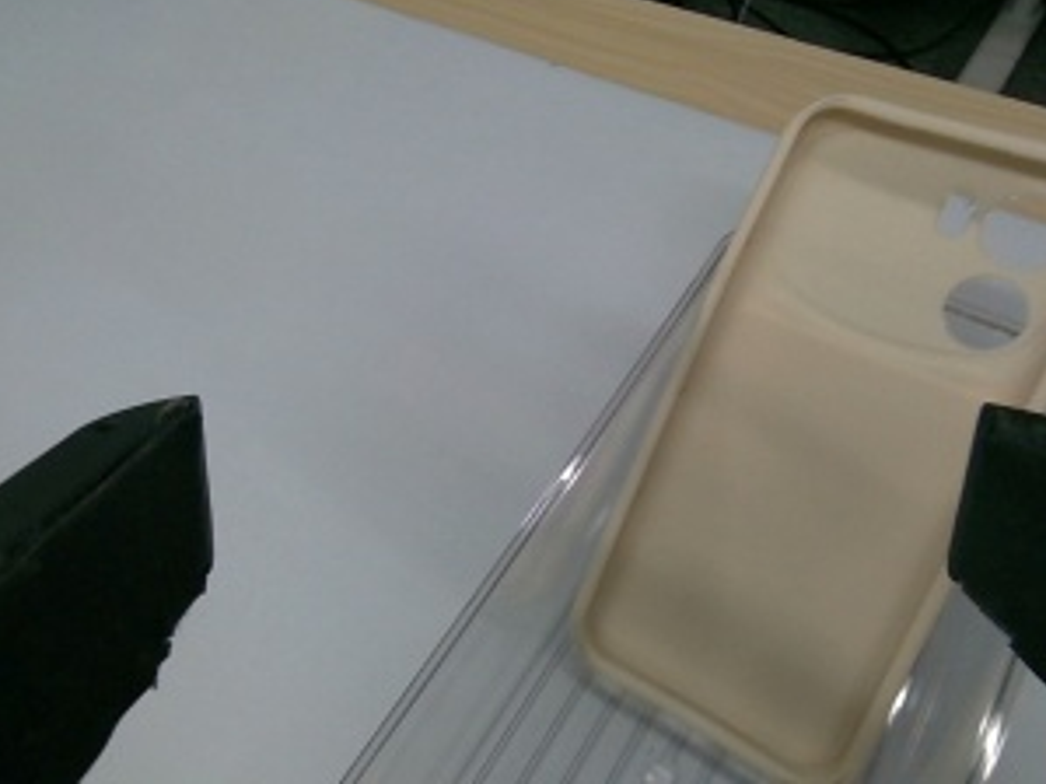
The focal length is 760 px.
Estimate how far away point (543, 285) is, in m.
0.298
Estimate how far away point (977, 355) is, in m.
0.187
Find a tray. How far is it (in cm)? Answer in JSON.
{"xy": [505, 715], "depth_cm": 21.9}
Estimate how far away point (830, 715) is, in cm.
19.9
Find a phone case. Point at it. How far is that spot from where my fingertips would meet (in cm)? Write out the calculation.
Where the fingertips would meet: at (562, 407), depth ≈ 11.2 cm
Phone case: at (757, 600), depth ≈ 20.7 cm
Ahead = object depth − fingertip depth = 20.7 − 11.2 = 9.5 cm
Right of the fingertips ≈ 6.1 cm
Down from the fingertips ≈ 5.8 cm
Distance = √(ahead² + right² + down²) = √(9.5² + 6.1² + 5.8²) = 12.7 cm
